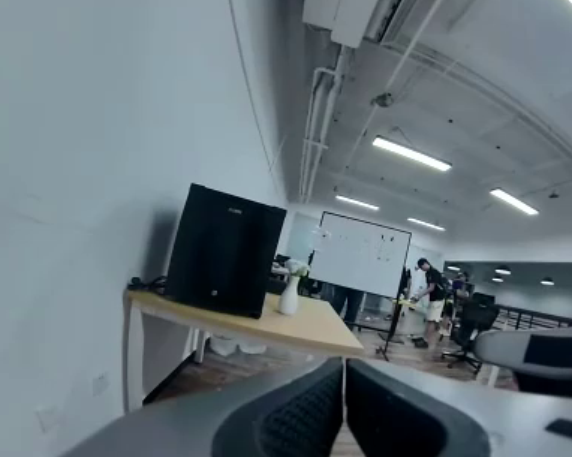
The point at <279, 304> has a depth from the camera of 1.2 m.
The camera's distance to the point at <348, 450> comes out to 1.0 m.
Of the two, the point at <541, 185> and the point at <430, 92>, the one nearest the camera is the point at <430, 92>.
